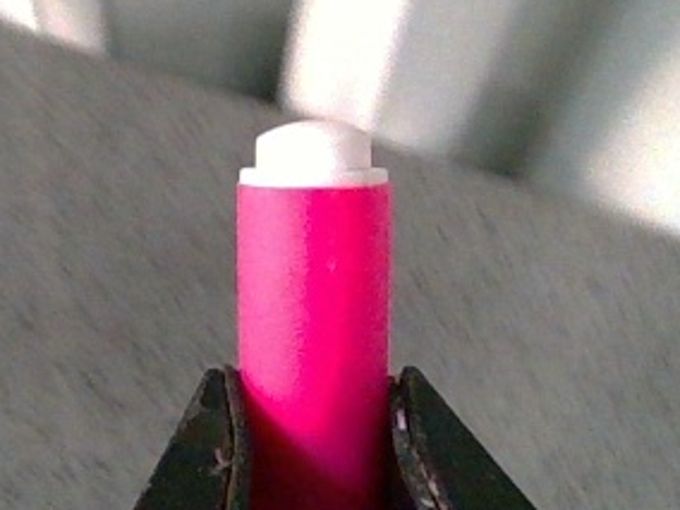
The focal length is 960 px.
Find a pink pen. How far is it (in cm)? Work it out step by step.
Pixel: (314, 207)
Edges: (256, 436), (382, 439)
Size in the image = √((382 - 256)² + (439 - 436)²) = 126 px
True size ≈ 1.2 cm
Distance from the camera = focal length · true size / size in the image = 960 · 1.2 / 126 = 9.1 cm
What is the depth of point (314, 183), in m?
0.088
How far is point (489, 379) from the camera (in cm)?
29.5
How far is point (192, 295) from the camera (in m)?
0.306
